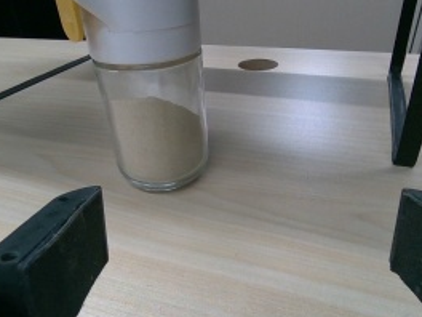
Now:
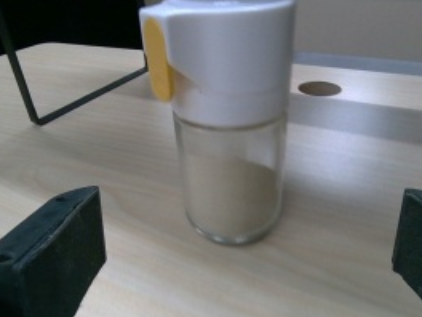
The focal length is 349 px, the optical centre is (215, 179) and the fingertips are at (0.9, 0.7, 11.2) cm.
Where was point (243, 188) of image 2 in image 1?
[163, 128]
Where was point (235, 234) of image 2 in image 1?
[164, 180]
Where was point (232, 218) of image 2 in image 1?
[158, 161]
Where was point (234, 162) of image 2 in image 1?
[151, 101]
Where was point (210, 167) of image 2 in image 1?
[130, 109]
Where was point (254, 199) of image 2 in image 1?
[177, 140]
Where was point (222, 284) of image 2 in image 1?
[154, 224]
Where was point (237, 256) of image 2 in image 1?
[167, 201]
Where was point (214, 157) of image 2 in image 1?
[133, 98]
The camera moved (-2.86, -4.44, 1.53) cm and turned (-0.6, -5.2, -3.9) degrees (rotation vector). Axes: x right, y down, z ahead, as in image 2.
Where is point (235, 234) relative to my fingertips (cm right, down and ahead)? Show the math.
Match in image 1: (164, 180)
Lens distortion: small
Without the rotation = (164, 180) rotated by (0.6, 5.2, 3.9) degrees = (196, 174)
Shift in y = 174 - 234 = -60 px
Pixels from centre = 174 - 179 = -5 px
Depth = (focal length × move down - pixels from centre × move ahead) / shift = (349 × (-4.44) - (-5) × 1.53) / (-60) = (-1549.56 - (-7.65)) / (-60) = -1541.91 / (-60) = 25.7 cm
Right of the camera = (x - centre x) × depth / focal length = (235 - 215) × 25.7 / 349 = 1.5 cm
Down from the camera = (y - centre y) × depth / focal length = (234 - 179) × 25.7 / 349 = 4.1 cm
From the fingertips = (right, down, depth) - fingertips = (1.5, 4.1, 25.7) - (0.9, 0.7, 11.2) = (0.6, 3.4, 14.5) cm
Is that point where the fingertips would close? no
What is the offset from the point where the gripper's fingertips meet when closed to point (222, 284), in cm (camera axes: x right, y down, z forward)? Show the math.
Match in image 1: (154, 224)
Lens distortion: small
Without the rotation = (154, 224) rotated by (0.6, 5.2, 3.9) degrees = (184, 217)
Shift in y = 217 - 284 = -67 px
Pixels from centre = 217 - 179 = 38 px
Depth = (focal length × move down - pixels from centre × move ahead) / shift = (349 × (-4.44) - 38 × 1.53) / (-67) = (-1549.56 - 58.14) / (-67) = -1607.7 / (-67) = 24.0 cm
Right of the camera = (x - centre x) × depth / focal length = (222 - 215) × 24.0 / 349 = 0.5 cm
Down from the camera = (y - centre y) × depth / focal length = (284 - 179) × 24.0 / 349 = 7.2 cm
From the fingertips = (right, down, depth) - fingertips = (0.5, 7.2, 24.0) - (0.9, 0.7, 11.2) = (-0.4, 6.5, 12.8) cm
Is that point where the fingertips would close? no
